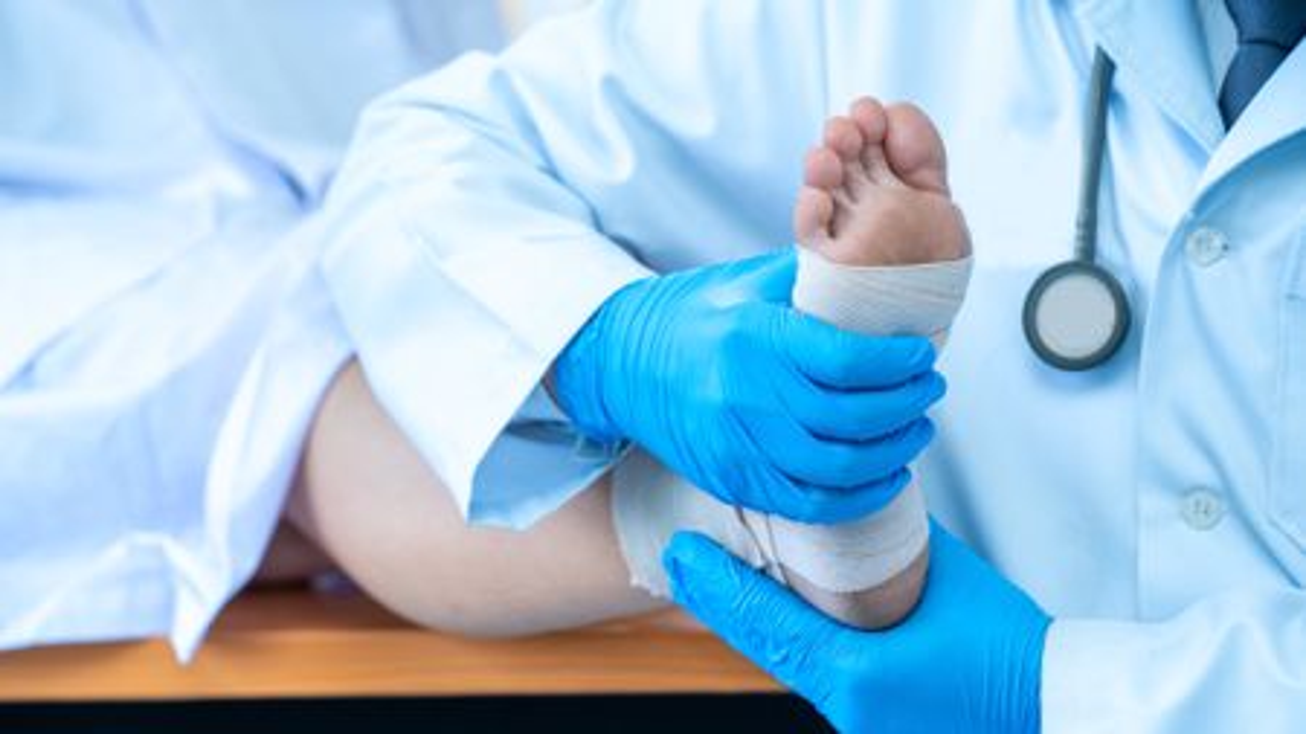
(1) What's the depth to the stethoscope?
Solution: 1.125 m
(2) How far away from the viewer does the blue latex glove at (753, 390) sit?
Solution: 1.061 m
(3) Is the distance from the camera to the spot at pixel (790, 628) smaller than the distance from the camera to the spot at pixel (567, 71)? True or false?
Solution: true
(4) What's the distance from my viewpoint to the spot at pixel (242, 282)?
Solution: 1.401 m
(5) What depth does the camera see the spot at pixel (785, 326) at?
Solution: 1.045 m
